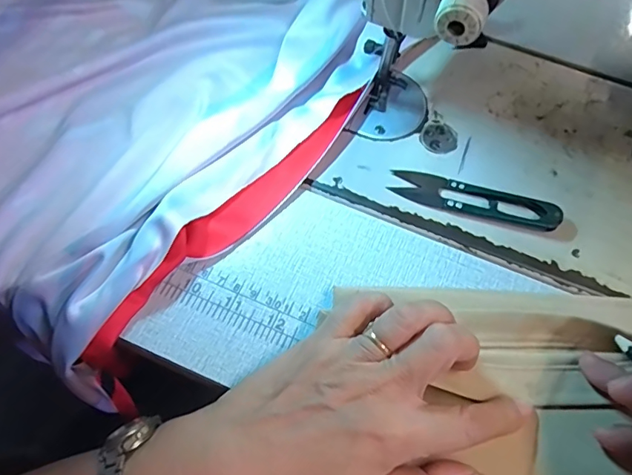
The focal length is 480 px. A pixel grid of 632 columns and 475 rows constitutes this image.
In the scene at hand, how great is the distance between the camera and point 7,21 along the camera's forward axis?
0.337 metres

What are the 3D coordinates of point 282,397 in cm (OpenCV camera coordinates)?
(-1.6, 7.4, 22.1)

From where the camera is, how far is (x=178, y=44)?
33.3cm

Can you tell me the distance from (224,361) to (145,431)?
0.160 feet

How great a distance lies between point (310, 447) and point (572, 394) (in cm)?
14.2

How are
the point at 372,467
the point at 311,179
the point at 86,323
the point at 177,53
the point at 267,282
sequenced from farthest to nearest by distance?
the point at 177,53
the point at 311,179
the point at 267,282
the point at 86,323
the point at 372,467

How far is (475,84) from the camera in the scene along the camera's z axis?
34.2cm

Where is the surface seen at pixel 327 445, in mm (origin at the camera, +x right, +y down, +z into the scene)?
(5, 88, 204)

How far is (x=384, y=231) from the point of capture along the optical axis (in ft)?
0.949

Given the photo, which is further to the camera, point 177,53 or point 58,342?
point 177,53

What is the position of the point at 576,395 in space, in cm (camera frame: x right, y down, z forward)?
(13.5, 8.2, 24.8)

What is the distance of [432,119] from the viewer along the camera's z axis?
0.327 meters

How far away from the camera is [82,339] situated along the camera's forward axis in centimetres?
24.3

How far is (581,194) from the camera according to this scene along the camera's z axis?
0.306 m

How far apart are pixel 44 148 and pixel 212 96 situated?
10.9 cm

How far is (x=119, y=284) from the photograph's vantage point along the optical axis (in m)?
0.248

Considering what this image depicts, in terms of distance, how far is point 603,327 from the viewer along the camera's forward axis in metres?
0.251

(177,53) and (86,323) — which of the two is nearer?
(86,323)

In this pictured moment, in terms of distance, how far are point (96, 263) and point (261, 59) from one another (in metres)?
0.182

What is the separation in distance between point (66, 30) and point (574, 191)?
1.180ft

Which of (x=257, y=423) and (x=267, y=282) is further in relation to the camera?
(x=267, y=282)

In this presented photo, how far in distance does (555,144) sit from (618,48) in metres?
0.109

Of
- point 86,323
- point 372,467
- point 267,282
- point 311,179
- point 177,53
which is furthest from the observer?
point 177,53
